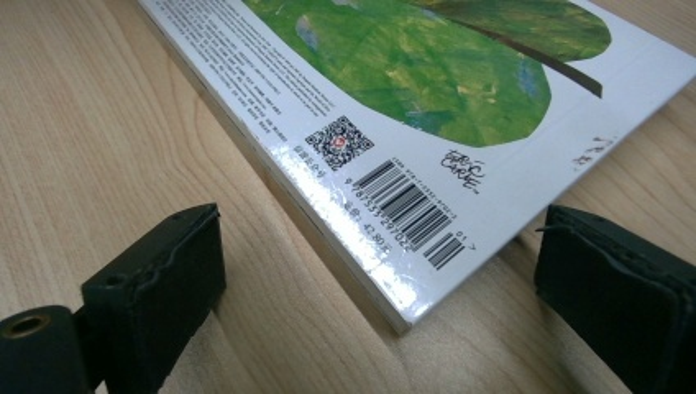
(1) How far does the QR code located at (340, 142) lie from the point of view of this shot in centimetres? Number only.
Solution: 10.4
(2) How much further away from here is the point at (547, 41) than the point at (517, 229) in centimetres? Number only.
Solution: 2.8
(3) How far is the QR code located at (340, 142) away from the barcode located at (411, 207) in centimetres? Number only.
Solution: 2.8
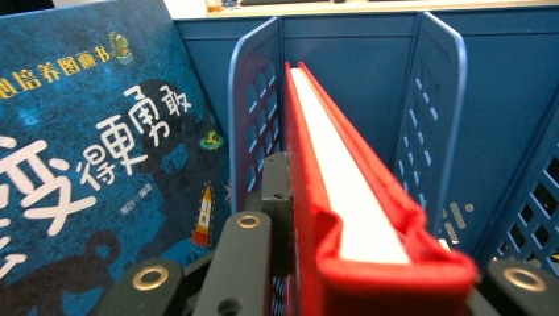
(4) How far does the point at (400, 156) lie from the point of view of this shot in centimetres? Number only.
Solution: 18.7
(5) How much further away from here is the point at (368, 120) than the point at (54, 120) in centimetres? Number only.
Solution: 8.0
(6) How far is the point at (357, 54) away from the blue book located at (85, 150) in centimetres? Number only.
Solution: 15.5
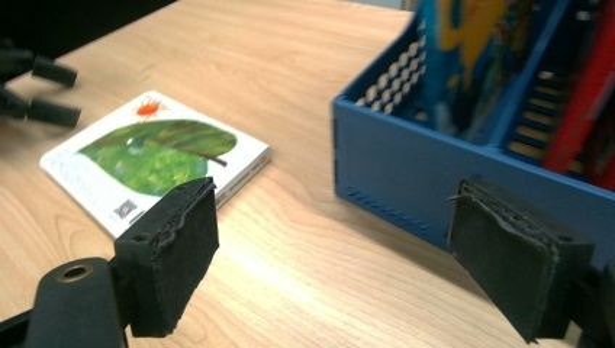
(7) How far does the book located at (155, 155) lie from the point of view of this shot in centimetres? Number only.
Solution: 27.4
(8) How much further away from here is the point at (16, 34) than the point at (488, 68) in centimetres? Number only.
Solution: 78.6
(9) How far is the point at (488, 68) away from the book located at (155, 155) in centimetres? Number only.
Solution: 27.8
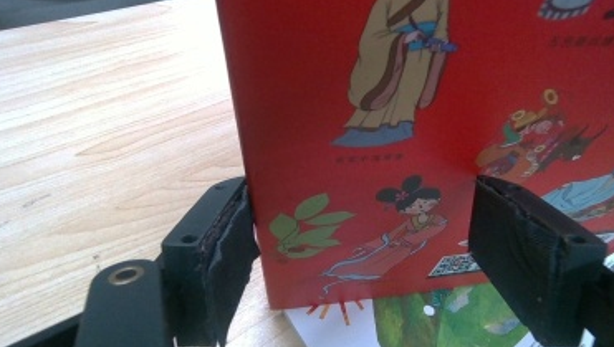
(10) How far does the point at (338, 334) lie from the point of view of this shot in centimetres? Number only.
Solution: 16.3
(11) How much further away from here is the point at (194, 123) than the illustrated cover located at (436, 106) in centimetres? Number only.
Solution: 18.6
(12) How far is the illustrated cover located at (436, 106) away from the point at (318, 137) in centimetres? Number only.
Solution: 2.7
